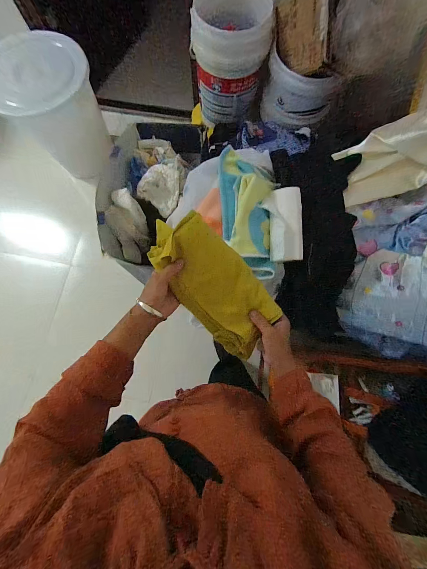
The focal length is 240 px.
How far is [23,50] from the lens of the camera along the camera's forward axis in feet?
3.30

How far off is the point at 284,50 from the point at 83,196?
55.33 inches

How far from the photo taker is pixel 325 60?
71.0cm

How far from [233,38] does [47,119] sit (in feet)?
3.21

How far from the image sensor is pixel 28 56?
3.345 ft

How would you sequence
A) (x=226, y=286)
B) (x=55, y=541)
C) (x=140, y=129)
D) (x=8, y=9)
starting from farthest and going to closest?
(x=8, y=9) → (x=140, y=129) → (x=226, y=286) → (x=55, y=541)

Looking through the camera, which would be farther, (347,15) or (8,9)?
(8,9)

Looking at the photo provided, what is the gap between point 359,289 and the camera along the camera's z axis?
2.003 feet

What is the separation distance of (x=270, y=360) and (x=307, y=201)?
0.52 metres

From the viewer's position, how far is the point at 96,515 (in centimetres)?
18.6

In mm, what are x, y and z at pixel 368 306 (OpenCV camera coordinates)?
(388, 54, 598)

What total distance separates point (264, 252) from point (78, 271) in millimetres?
1414

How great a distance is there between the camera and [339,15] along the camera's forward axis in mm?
634

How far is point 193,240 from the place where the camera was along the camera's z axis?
40.6 centimetres

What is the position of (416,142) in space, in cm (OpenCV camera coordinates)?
(47.0, -33.0, 55.5)

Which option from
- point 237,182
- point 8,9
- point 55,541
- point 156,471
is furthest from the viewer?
point 8,9

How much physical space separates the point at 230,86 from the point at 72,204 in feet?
4.14

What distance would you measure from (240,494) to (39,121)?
1.76m

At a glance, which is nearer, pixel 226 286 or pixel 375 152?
pixel 226 286

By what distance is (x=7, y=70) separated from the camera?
1.03 metres

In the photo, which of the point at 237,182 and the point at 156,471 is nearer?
the point at 156,471

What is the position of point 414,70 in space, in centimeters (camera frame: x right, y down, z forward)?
(61.4, -65.5, 73.3)

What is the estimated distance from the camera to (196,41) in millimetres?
921
